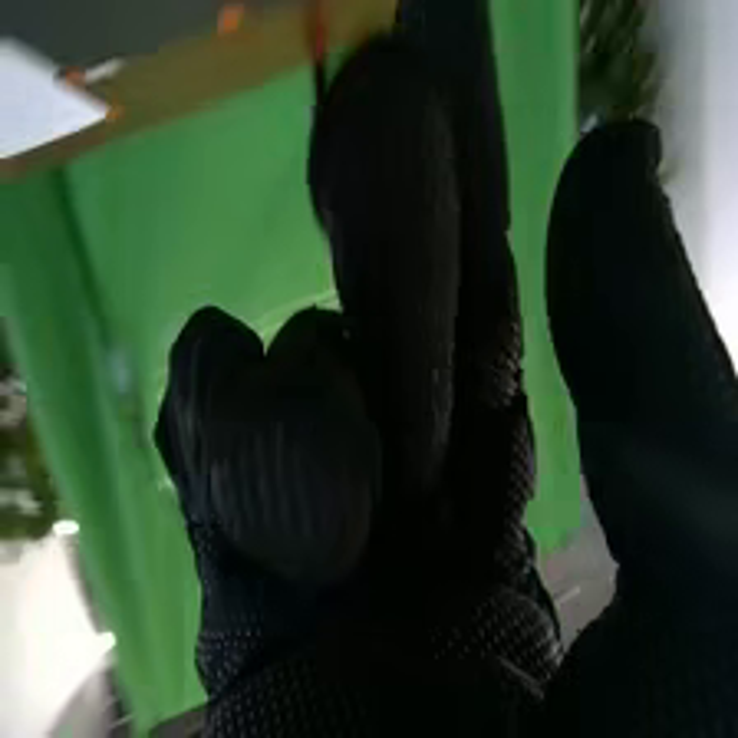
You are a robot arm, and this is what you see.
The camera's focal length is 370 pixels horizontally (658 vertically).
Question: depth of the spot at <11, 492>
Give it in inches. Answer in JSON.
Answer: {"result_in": 88.9}

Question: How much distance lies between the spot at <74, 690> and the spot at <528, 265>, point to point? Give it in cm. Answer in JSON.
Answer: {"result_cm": 362.5}

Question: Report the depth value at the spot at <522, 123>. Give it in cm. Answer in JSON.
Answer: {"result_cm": 126.7}

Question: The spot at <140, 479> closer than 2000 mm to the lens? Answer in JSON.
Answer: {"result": true}

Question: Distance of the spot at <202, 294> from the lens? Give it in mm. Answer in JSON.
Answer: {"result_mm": 1223}

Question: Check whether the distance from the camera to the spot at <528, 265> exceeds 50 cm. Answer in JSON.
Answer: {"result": true}

